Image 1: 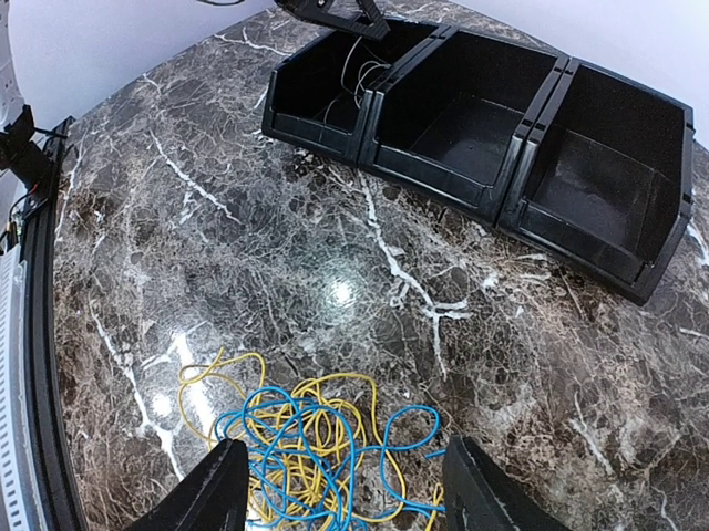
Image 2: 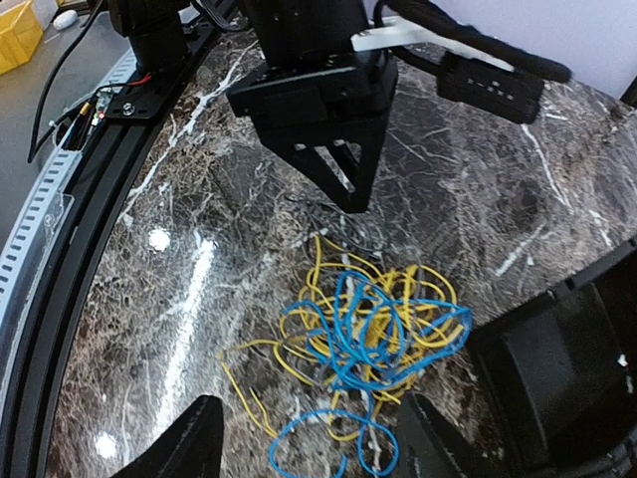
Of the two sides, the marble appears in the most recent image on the right.
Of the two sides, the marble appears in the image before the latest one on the left.
